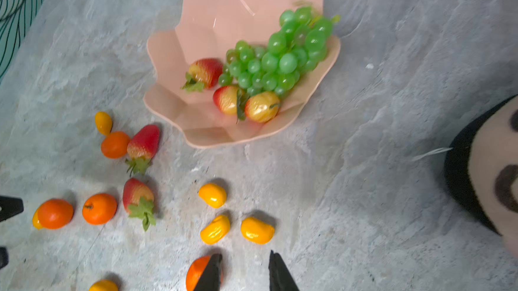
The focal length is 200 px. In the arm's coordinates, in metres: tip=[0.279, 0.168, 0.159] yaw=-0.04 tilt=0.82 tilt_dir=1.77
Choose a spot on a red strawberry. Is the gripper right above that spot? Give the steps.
Red strawberry: at (136, 195)
Going straight down, the gripper lands at: (272, 240)
Offset right in the picture ≈ -0.178 m
Offset up in the picture ≈ 0.049 m
Picture right, in the arm's axes = (cos(yaw), sin(yaw)) = (cos(-0.04), sin(-0.04)) = (0.999, -0.040)
Picture up, in the arm's axes = (-sin(yaw), cos(yaw)) = (0.040, 0.999)
Move = offset right × picture right + offset up × picture up = -0.178 × (0.999, -0.040) + 0.049 × (0.040, 0.999) = (-0.176, 0.056) m
Target = tip + move = (0.279, 0.168) + (-0.176, 0.056) = (0.103, 0.224) m
Length of the move = √((-0.176)² + 0.056²) = 0.185 m
Lined up (within 0.02 m)? 0.185 ≥ 0.02, so no
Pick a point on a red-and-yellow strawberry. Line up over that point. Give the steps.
Red-and-yellow strawberry: at (225, 97)
Going straight down, the gripper lands at: (272, 240)
Offset right in the picture ≈ -0.053 m
Offset up in the picture ≈ 0.164 m
Picture right, in the arm's axes = (cos(yaw), sin(yaw)) = (cos(-0.04), sin(-0.04)) = (0.999, -0.040)
Picture up, in the arm's axes = (-sin(yaw), cos(yaw)) = (0.040, 0.999)
Move = offset right × picture right + offset up × picture up = -0.053 × (0.999, -0.040) + 0.164 × (0.040, 0.999) = (-0.046, 0.166) m
Target = tip + move = (0.279, 0.168) + (-0.046, 0.166) = (0.233, 0.334) m
Length of the move = √((-0.046)² + 0.166²) = 0.172 m
Lined up before the move (within 0.02 m)? 0.172 ≥ 0.02, so no
